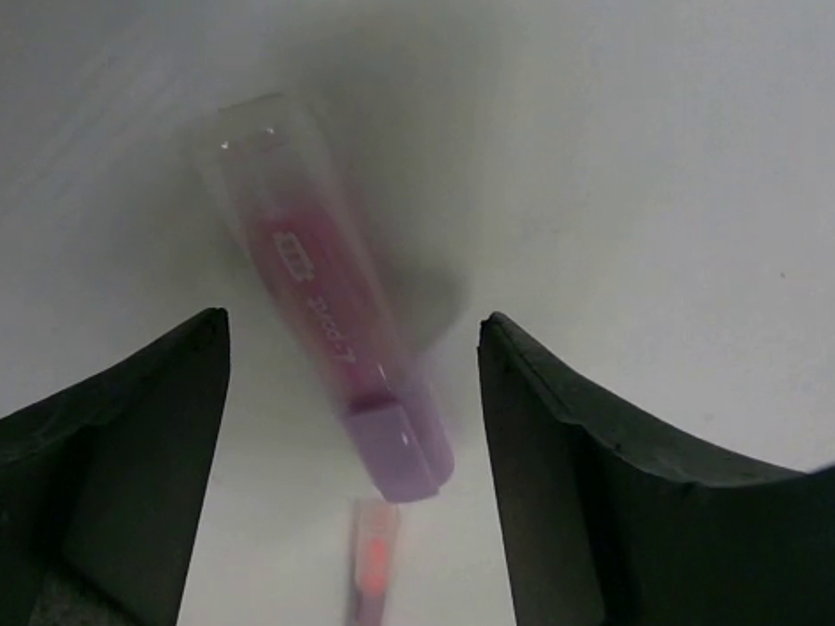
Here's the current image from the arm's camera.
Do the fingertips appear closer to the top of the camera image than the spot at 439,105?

No

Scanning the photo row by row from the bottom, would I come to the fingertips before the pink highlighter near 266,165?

Yes

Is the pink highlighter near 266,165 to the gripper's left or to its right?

Left

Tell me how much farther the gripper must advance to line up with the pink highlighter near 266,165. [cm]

1.5cm

